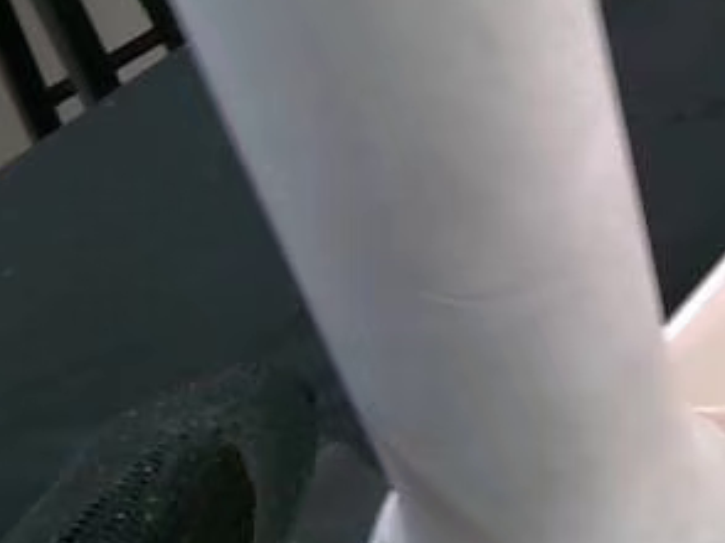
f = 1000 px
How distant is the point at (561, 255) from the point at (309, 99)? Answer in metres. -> About 0.026 metres
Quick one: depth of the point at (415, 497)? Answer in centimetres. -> About 11.0 centimetres
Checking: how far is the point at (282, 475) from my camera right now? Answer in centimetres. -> About 9.4 centimetres
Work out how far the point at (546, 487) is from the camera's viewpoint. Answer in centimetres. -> About 10.2 centimetres
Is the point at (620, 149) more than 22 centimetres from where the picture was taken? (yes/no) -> No
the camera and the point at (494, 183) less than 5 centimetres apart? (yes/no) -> No
